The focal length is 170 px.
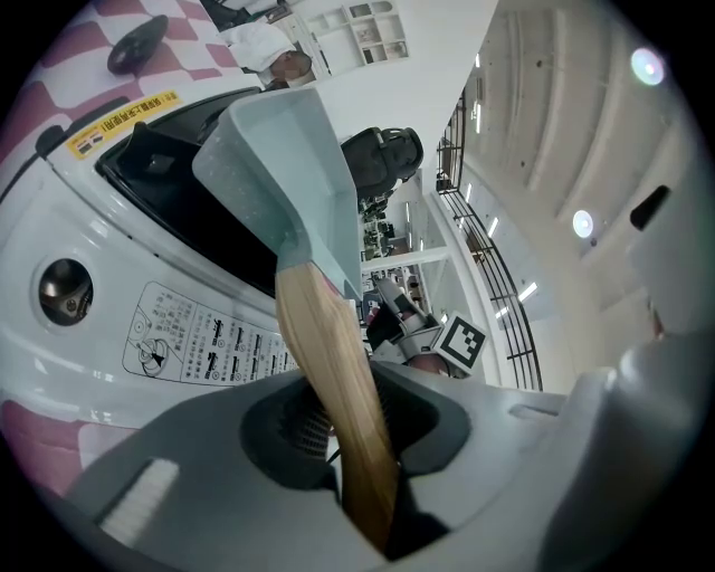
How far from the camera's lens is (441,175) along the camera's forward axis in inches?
184.81

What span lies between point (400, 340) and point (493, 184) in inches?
314.46

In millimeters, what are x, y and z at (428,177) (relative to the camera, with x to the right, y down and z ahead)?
(2297, -3255, 4377)

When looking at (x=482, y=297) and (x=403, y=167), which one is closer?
(x=403, y=167)

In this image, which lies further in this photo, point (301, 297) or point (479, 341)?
point (479, 341)

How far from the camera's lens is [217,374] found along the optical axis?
0.222 ft

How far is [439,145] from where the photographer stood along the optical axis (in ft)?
12.659

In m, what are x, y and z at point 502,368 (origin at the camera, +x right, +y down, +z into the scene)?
(3.202, 1.809, 2.694)

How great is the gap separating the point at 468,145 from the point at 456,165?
9.917ft

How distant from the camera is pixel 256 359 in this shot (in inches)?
3.75

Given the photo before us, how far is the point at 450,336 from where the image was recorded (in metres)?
0.208

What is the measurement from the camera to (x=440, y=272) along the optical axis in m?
4.758

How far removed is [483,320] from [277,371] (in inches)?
167.10

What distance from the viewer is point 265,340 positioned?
0.354ft

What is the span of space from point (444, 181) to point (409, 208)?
1.620 m

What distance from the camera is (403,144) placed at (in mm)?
630

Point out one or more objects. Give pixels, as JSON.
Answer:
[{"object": "pan", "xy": [279, 155]}, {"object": "stove", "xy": [146, 301]}, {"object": "handle", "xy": [334, 391]}]

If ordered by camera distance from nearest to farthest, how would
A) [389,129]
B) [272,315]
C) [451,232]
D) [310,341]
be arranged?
1. [310,341]
2. [272,315]
3. [389,129]
4. [451,232]
